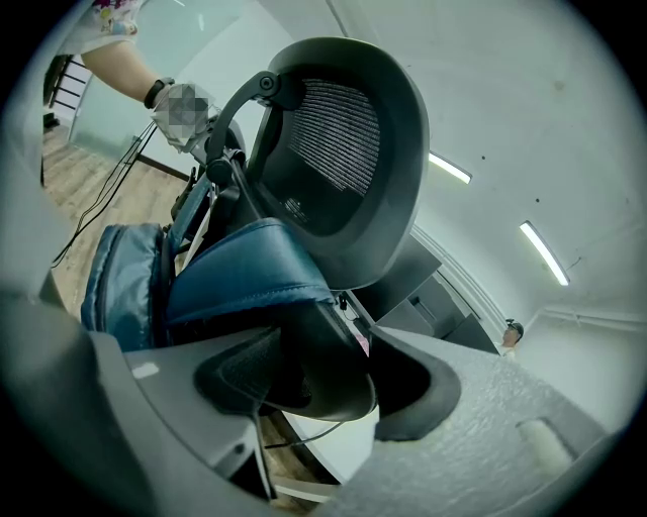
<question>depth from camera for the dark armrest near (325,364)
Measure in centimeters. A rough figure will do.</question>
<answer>8 centimeters</answer>
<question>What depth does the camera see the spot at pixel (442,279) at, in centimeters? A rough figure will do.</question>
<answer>243 centimeters</answer>
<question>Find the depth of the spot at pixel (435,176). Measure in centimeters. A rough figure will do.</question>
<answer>242 centimeters</answer>
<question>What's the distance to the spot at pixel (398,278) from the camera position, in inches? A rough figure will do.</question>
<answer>19 inches</answer>
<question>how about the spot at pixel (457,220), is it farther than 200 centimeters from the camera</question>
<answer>yep</answer>
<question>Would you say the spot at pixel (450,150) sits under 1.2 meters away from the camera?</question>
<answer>nope</answer>
